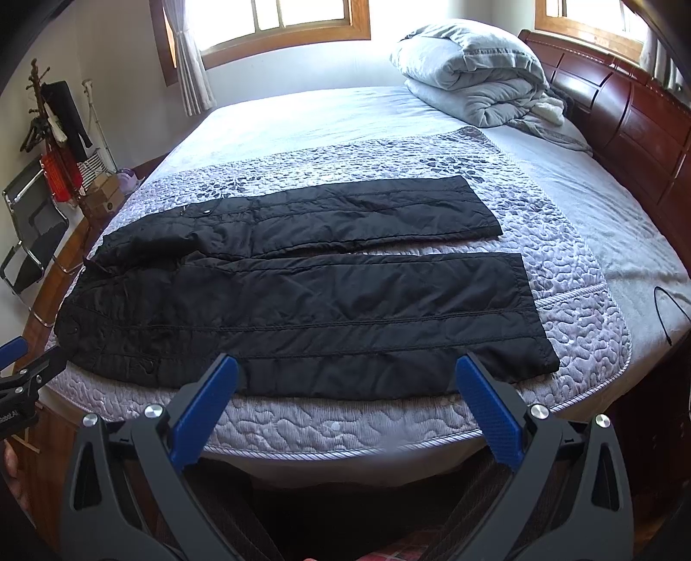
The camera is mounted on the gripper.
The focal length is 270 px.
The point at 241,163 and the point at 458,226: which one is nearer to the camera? the point at 458,226
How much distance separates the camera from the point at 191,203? 565 mm
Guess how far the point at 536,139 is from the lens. 734 mm
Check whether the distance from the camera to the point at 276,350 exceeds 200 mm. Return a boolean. true
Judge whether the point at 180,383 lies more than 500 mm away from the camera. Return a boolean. false
